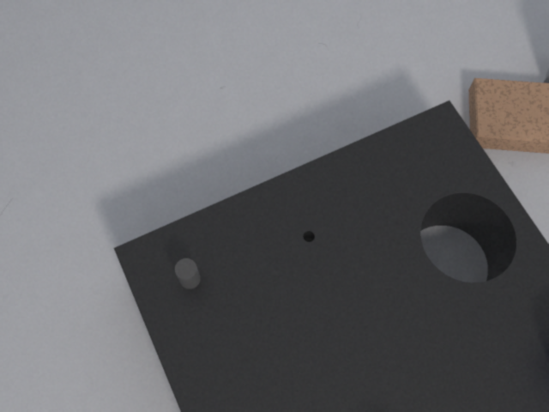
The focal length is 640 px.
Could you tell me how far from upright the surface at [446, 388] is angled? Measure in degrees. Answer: 90°
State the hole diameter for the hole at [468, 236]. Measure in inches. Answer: 1.8 inches
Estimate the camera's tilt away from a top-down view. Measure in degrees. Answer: 23°
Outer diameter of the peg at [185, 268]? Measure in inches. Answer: 0.4 inches
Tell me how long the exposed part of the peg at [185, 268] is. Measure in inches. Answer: 0.6 inches
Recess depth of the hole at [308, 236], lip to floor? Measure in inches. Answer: 0.4 inches
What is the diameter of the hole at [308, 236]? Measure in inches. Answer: 0.2 inches
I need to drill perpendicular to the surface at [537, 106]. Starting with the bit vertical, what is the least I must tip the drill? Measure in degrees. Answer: 0°
